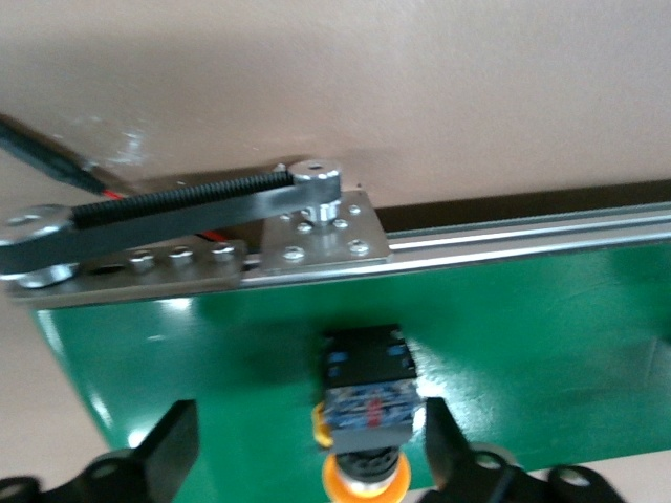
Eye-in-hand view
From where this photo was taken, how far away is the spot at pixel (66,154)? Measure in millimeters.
180
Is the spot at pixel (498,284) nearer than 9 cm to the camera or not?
no
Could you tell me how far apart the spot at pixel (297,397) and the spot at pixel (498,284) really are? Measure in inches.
4
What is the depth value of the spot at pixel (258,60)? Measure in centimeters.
17
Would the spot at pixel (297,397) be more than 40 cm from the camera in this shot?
no
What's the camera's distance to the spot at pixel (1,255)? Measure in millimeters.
130
